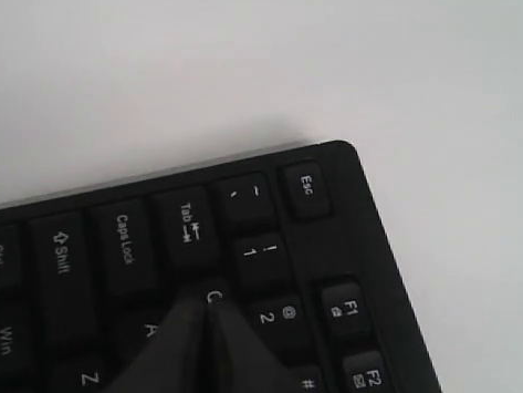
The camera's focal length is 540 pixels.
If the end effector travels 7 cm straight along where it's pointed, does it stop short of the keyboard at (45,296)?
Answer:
no
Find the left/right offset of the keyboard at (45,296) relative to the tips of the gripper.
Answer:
1.7 in left
